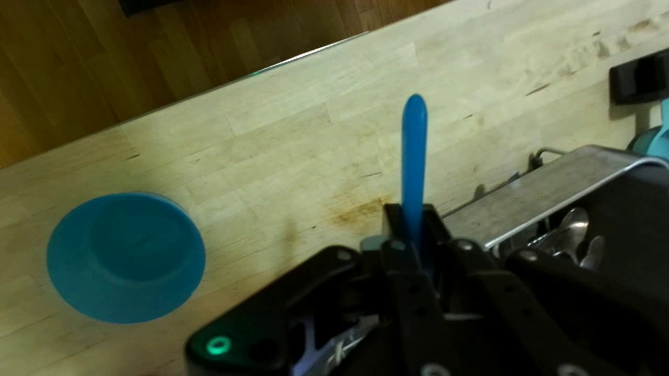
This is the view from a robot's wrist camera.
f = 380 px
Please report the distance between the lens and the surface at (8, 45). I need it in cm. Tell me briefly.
Roughly 102.9 centimetres from the viewpoint.
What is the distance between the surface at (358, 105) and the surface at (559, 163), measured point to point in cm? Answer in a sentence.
They're about 21.3 centimetres apart.
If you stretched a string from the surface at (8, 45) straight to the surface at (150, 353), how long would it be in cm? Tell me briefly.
~108.8 centimetres
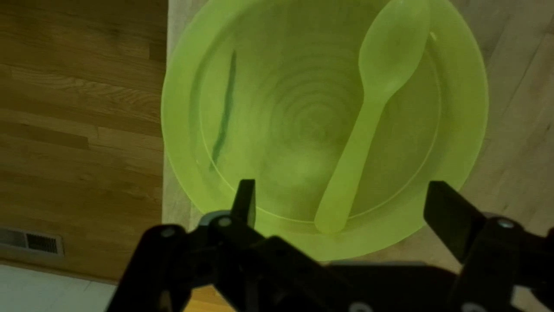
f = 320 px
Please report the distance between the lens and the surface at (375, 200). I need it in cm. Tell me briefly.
Roughly 22.6 centimetres from the viewpoint.
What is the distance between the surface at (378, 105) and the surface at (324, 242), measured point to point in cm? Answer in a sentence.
They're about 10.7 centimetres apart.
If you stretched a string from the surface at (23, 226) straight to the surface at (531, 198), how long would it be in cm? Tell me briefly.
~184.7 centimetres
